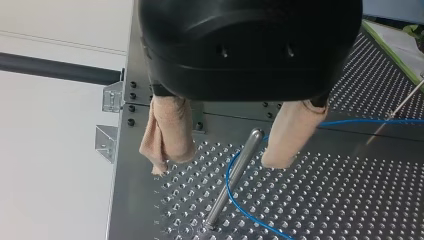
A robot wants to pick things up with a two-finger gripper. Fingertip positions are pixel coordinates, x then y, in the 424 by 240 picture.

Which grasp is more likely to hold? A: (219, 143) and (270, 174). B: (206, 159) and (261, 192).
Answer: A

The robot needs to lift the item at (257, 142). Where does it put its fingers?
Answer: [[228, 155], [263, 164]]

